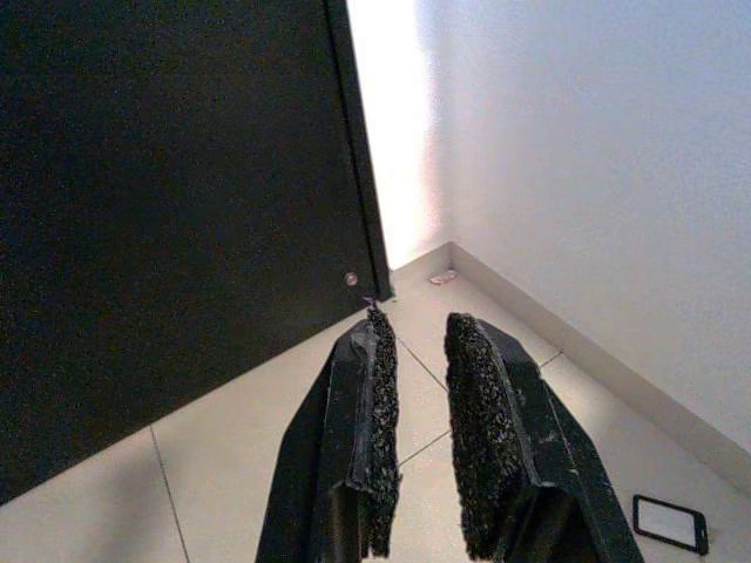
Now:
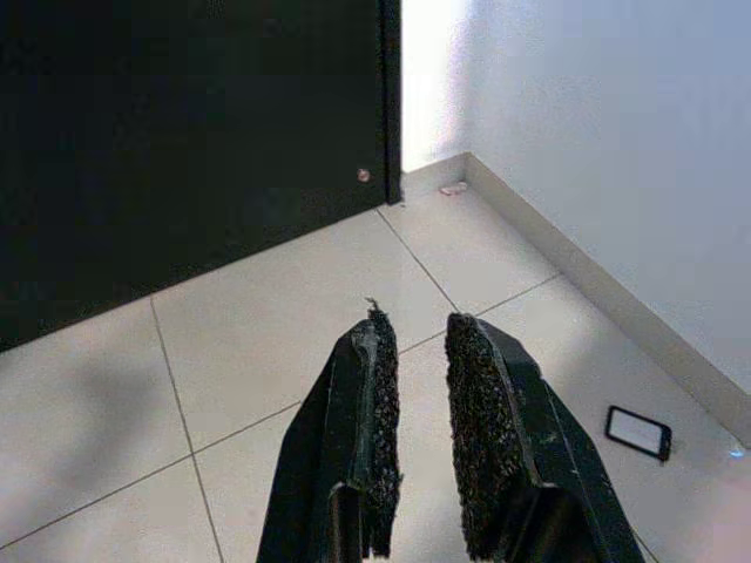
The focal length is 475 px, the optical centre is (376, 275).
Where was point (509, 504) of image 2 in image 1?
on the gripper
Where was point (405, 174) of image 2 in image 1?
[393, 271]
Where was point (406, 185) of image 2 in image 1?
[395, 282]
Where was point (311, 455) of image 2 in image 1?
on the gripper
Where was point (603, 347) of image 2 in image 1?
[615, 429]
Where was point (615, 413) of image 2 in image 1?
[641, 503]
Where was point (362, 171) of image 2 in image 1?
[349, 275]
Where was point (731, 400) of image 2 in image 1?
out of view
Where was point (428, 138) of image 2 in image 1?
[411, 234]
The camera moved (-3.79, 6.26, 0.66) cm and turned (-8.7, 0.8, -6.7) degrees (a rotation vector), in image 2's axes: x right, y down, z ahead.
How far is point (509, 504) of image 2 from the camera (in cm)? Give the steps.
In image 1: it moves with the camera, so can't triangulate
Estimated depth: about 6.9 cm
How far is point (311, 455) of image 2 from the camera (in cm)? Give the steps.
In image 1: it moves with the camera, so can't triangulate
Estimated depth: about 7.1 cm
